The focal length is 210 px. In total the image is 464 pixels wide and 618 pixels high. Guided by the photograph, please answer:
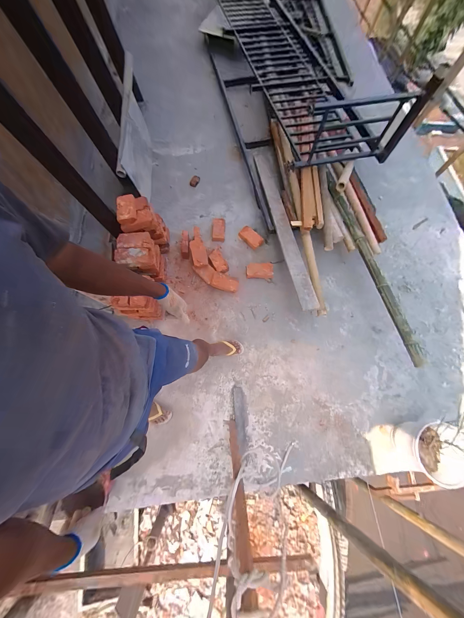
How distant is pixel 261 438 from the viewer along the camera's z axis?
4.316 feet

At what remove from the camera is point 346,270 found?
1668mm

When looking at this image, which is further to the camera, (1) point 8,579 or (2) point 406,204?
(2) point 406,204

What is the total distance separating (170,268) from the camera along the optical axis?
1.611 meters

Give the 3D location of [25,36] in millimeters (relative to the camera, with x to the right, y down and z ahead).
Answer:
(-902, -1191, 938)

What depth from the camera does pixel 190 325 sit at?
1.508m

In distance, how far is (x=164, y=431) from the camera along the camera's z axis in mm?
1289

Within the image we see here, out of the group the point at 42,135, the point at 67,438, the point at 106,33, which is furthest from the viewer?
the point at 106,33

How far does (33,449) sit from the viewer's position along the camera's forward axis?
0.216m

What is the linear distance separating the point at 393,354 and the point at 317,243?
3.140ft

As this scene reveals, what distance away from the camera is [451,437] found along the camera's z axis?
1.063 meters

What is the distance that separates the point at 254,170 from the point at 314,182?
22.89 inches

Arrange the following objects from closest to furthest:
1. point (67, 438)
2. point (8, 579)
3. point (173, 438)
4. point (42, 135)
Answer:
point (67, 438)
point (8, 579)
point (42, 135)
point (173, 438)

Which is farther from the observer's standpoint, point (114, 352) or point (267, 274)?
point (267, 274)

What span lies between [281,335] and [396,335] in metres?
0.802

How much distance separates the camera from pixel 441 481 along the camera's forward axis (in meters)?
1.065

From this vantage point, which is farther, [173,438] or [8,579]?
[173,438]

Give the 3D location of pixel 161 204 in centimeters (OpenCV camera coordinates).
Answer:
(-57.6, -86.0, 175.8)

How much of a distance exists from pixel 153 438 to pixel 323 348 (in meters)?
1.221

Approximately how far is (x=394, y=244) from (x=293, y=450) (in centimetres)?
172.6

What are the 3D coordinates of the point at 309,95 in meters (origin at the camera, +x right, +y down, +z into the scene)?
(0.651, -1.789, 1.799)

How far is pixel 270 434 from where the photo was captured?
4.344 feet

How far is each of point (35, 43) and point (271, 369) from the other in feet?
6.636
